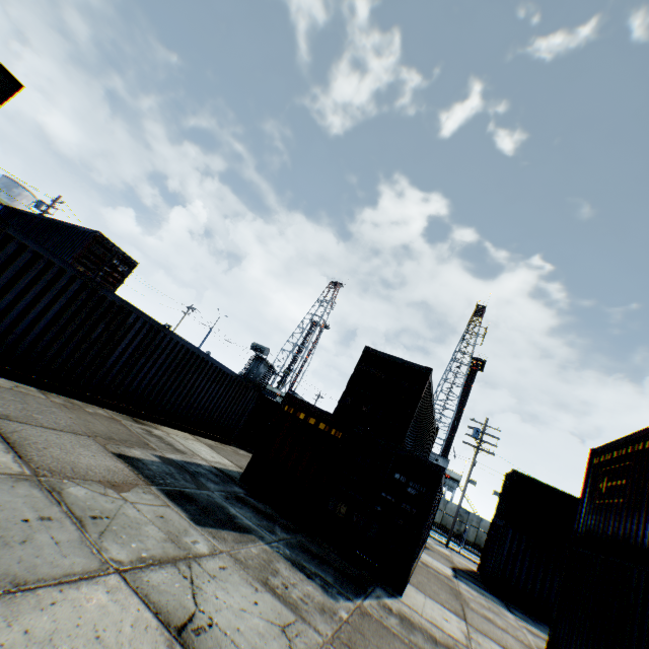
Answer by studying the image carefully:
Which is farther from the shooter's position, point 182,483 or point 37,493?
point 182,483

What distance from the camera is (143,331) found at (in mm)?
10242

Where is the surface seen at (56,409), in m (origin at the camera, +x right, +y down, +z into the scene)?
(-6.13, 1.93, 7.41)

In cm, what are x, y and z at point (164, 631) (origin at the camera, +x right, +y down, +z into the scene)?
(-145, 279, 296)

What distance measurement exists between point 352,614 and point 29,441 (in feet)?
19.3

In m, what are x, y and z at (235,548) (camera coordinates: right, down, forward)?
(-1.46, 3.69, 5.35)

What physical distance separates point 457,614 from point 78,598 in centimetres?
941

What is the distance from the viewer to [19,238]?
23.4 ft

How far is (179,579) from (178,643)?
97 centimetres

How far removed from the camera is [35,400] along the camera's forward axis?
7289 mm

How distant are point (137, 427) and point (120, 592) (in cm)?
755

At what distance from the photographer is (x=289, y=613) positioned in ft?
14.2

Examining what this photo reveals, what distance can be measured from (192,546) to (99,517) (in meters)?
1.32

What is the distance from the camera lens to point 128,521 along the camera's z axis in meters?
4.41

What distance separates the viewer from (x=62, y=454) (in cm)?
533

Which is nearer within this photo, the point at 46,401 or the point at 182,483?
the point at 182,483

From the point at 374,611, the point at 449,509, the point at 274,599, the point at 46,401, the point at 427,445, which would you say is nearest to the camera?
the point at 274,599

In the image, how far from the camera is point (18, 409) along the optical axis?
6.24 m

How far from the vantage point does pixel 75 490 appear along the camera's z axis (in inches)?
177

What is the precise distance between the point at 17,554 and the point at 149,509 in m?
2.30

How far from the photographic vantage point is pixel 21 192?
41.6m

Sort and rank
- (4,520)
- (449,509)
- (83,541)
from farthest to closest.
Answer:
(449,509)
(83,541)
(4,520)

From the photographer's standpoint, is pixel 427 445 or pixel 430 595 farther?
pixel 427 445
